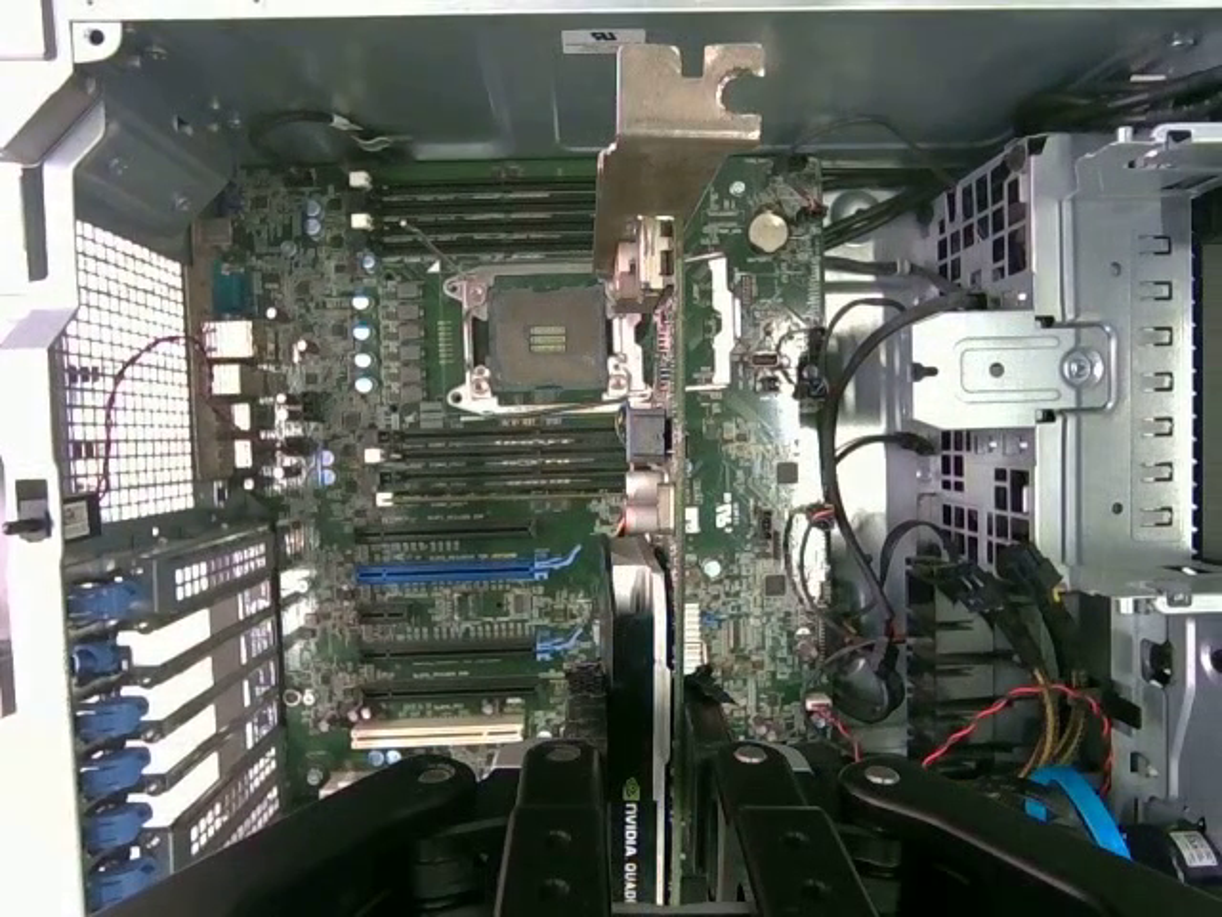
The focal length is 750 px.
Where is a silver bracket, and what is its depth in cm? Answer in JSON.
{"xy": [990, 367], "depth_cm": 31.2}
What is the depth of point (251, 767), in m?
0.35
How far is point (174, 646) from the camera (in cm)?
29.2
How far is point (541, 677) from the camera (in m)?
0.39
